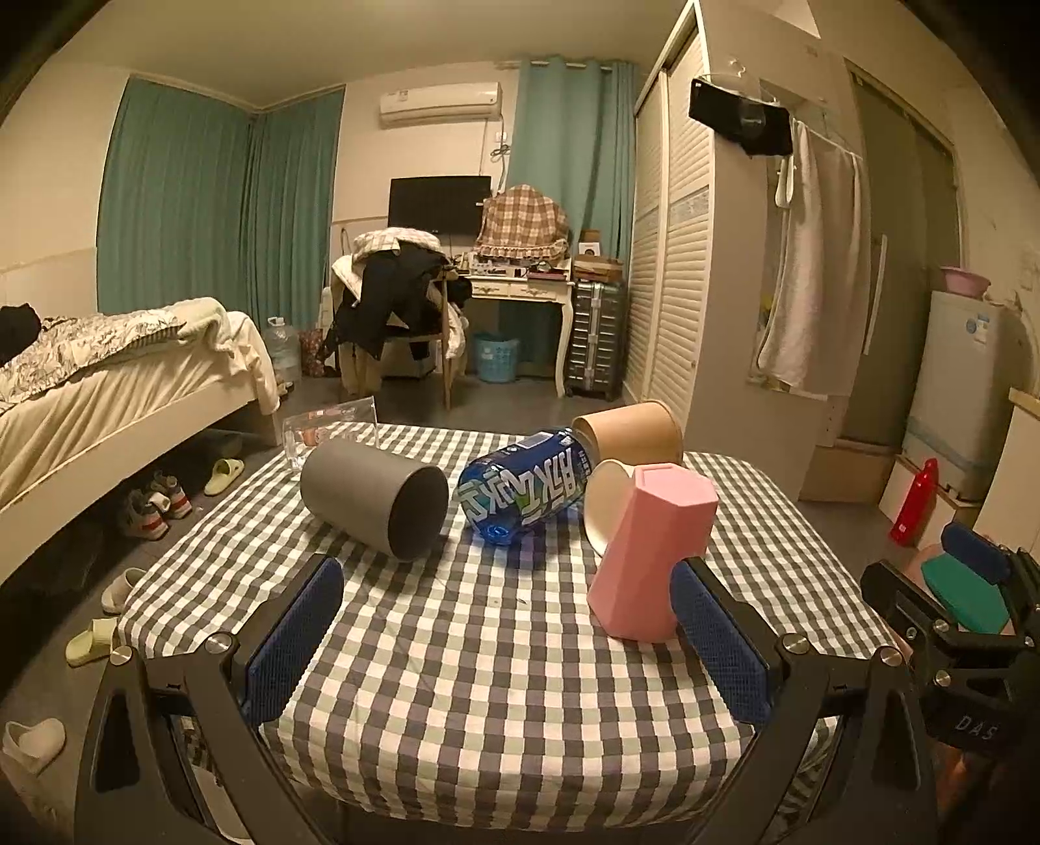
Prompt: If a person has spotted the grey cup at (388,500), is looking leftward in the picture the right advice for finding the brown paper cup at (644,432)?
Response: No

Prompt: Reading the image from its right edge, does the grey cup at (388,500) come later than the brown paper cup at (644,432)?
Response: Yes

